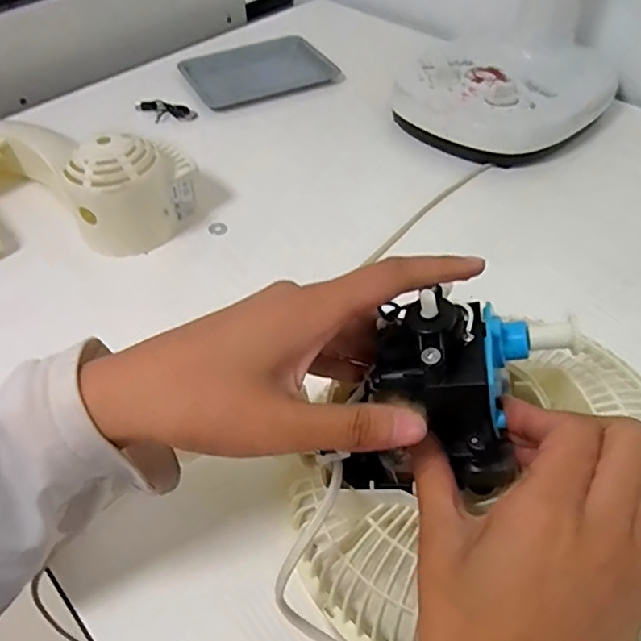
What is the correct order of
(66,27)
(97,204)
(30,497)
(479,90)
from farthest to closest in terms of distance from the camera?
(66,27), (479,90), (97,204), (30,497)

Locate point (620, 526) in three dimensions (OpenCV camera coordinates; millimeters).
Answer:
(101, 69, 191)

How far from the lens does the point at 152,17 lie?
0.74 m

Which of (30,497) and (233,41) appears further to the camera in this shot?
(233,41)

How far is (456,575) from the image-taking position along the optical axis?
20.0 centimetres

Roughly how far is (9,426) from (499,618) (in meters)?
0.18

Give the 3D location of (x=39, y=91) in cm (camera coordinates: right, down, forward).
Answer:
(-34.6, -28.2, 69.2)

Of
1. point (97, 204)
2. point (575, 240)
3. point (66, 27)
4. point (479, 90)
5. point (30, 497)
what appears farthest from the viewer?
point (66, 27)

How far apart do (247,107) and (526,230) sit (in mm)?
330

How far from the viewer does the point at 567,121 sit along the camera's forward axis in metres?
0.54

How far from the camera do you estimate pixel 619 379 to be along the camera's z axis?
29.1 centimetres

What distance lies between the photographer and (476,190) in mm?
528

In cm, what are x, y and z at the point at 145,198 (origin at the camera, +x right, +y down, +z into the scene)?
(-13.7, -9.5, 43.9)

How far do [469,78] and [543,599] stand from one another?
1.678 feet

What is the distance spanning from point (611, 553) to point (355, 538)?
0.11 metres

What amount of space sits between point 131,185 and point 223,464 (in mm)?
232

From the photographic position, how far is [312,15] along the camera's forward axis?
0.78 m

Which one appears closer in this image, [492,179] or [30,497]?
[30,497]

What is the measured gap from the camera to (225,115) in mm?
621

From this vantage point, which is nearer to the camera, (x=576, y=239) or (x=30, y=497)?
(x=30, y=497)

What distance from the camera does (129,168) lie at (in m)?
0.43

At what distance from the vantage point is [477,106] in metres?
0.54

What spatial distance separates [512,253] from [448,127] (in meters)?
0.14
